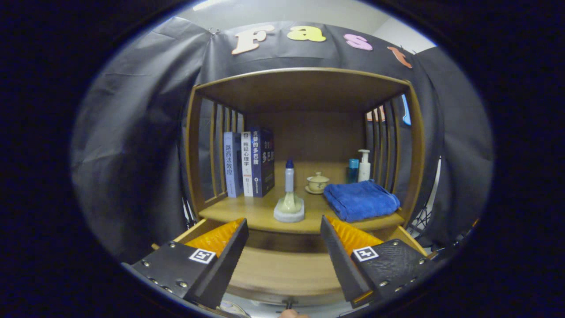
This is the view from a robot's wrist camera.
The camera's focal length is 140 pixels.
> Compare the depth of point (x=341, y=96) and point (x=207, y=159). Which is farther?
point (x=207, y=159)
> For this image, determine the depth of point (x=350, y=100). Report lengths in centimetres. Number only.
40.8
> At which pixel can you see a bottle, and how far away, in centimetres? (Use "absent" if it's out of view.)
(x=289, y=176), 51.9cm
